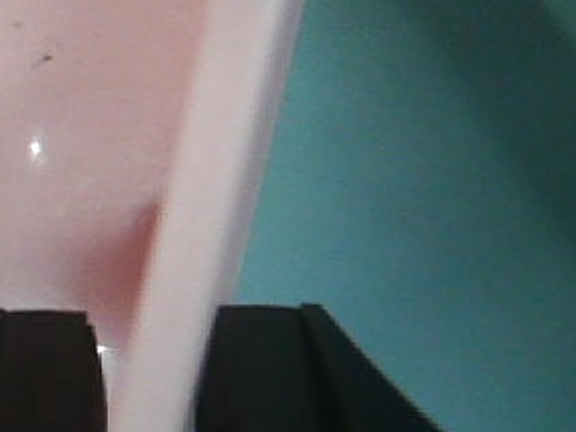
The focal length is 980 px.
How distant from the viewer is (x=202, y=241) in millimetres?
126

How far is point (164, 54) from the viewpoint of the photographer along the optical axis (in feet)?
0.617

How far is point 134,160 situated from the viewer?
18.7 cm

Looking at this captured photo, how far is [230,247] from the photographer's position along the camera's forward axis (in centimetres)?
12.8

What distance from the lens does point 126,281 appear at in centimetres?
19.8

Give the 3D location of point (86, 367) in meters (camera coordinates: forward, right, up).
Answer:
(0.097, -0.020, -0.015)

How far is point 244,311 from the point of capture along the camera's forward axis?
0.110m

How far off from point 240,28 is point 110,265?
68mm

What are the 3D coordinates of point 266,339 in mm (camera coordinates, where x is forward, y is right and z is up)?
(105, -2, -13)

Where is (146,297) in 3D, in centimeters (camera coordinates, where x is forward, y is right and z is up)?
(11.7, -1.7, -1.0)

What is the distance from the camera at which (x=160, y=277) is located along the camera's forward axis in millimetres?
119

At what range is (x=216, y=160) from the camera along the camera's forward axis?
13.9cm

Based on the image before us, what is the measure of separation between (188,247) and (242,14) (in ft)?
0.137

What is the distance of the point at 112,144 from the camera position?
18.6 centimetres
